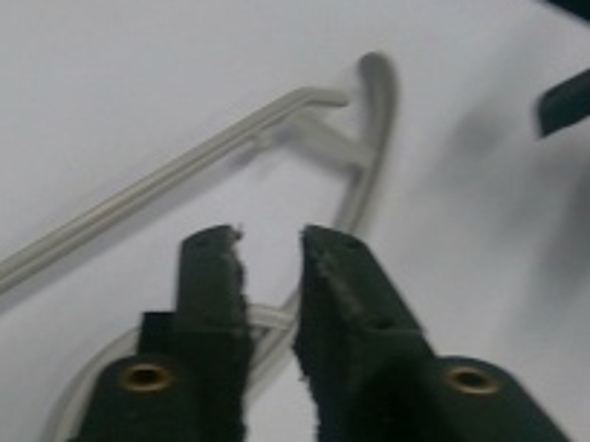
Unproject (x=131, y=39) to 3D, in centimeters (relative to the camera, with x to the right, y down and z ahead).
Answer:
(-9.4, -10.4, 35.4)

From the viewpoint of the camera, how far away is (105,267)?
0.869ft

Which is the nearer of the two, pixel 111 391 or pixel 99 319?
pixel 111 391

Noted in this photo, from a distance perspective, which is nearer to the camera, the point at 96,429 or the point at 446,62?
the point at 96,429

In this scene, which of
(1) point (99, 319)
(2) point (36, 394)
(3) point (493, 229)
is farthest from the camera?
(3) point (493, 229)

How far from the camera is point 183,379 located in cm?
6.9

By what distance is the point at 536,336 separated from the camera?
30.6cm

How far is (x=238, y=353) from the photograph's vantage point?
3.06 inches

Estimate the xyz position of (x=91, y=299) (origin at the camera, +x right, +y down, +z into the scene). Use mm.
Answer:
(-86, 33, 255)

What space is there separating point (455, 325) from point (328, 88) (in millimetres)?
154

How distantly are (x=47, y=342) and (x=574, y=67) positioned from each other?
0.372 metres

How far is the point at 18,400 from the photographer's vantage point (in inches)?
8.78

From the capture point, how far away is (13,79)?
0.314m

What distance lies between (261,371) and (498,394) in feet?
0.631

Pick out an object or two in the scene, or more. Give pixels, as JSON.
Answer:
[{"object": "hanger", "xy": [36, 252]}]

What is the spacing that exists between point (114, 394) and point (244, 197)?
0.801 ft

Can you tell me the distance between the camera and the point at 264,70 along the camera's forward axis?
1.199ft

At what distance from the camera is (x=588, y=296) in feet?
1.074
